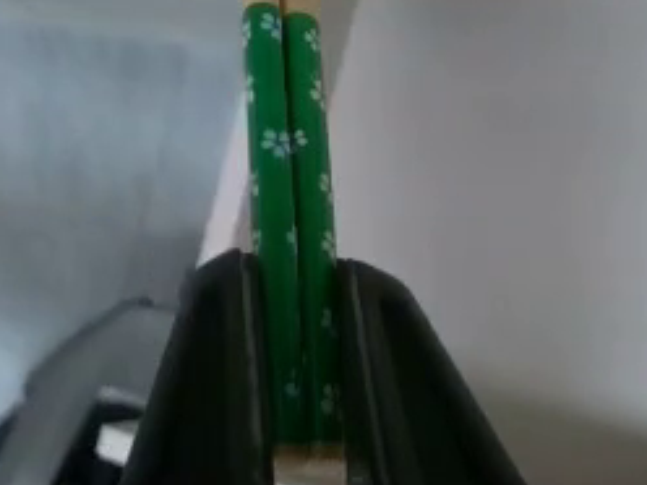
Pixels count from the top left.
(1) Is pixel <191, 173> farther from the camera than pixel <567, 160>?
Solution: yes
(2) Which one's nearer, pixel <397, 69> or pixel <207, 116>?
Solution: pixel <397, 69>
(3) Pixel <643, 212> — depth? Roughly is fine.
Solution: 24 inches
(4) What's the distance from my viewpoint to pixel <63, 87>? Roughly is fine.
Solution: 44 inches
(5) Does the gap between the lens and pixel <520, 308> exceed 10 inches?
Solution: yes
